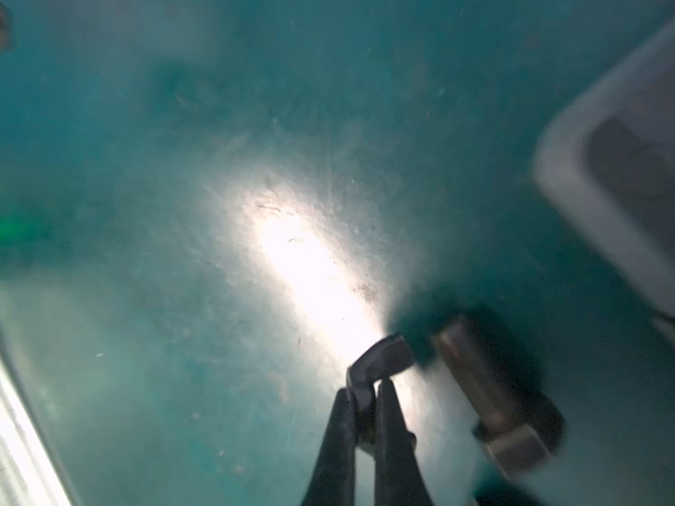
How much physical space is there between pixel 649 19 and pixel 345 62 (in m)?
0.089

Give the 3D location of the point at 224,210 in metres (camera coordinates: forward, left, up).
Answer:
(0.140, 0.051, 0.018)

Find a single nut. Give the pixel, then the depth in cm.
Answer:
(380, 358), 9.6 cm

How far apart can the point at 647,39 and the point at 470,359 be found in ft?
0.321

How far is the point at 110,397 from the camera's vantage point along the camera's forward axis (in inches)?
7.39

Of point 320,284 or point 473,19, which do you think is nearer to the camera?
point 473,19

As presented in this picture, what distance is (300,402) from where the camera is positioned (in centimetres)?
13.9

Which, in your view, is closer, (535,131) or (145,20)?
(535,131)

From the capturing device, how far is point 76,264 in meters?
0.183

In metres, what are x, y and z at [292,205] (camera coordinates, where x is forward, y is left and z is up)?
(0.127, 0.018, 0.019)

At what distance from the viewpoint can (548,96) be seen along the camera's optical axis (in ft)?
0.296

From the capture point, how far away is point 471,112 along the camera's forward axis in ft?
0.323

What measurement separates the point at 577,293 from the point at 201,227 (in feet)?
0.490

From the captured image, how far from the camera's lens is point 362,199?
11.6 centimetres

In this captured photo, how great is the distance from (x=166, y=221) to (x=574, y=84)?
17.1 centimetres

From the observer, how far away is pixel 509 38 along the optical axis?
3.61 inches

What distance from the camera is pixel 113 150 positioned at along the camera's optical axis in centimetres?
16.0
